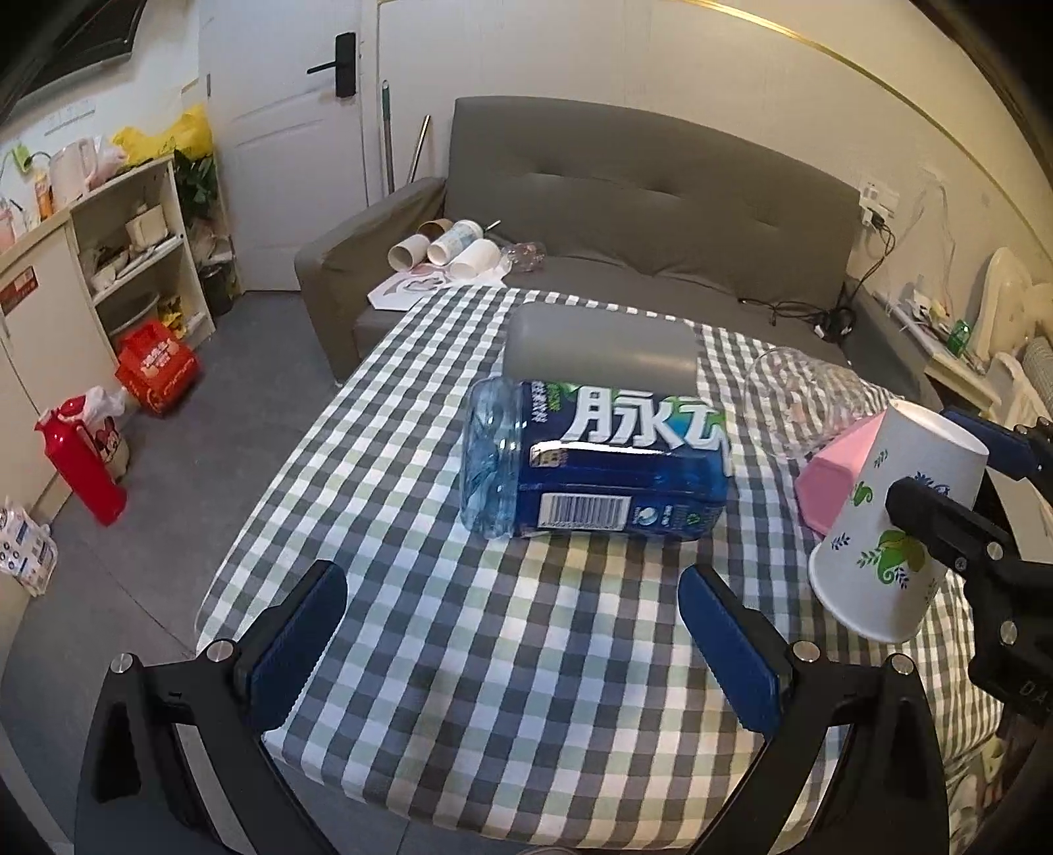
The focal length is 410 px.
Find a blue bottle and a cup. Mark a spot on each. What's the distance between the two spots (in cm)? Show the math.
Blue bottle: at (550, 455), depth ~ 14.5 cm
Cup: at (407, 253), depth ~ 86.3 cm
Gap in the image plane ~ 53.8 cm
Depth gap = 86.3 - 14.5 = 71.8 cm
Total distance = sqrt(gap in the image plane**2 + depth gap**2) = sqrt(53.8**2 + 71.8**2) = 89.7 cm
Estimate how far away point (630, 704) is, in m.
0.137
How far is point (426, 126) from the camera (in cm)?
91.2
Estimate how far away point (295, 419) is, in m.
0.996
